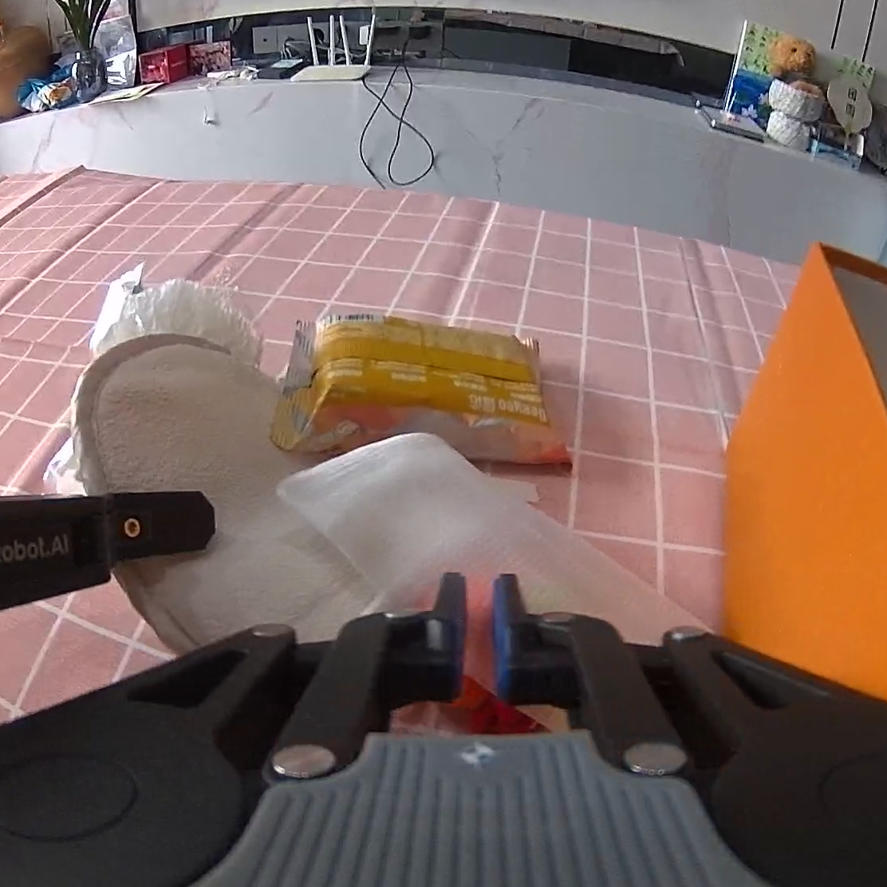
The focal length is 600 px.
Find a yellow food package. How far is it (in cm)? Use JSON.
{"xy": [364, 379], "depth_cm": 23.2}
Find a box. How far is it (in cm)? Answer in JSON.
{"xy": [160, 65], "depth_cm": 140.9}
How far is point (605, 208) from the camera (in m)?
1.38
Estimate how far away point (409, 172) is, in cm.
140.5
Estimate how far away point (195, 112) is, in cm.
134.4
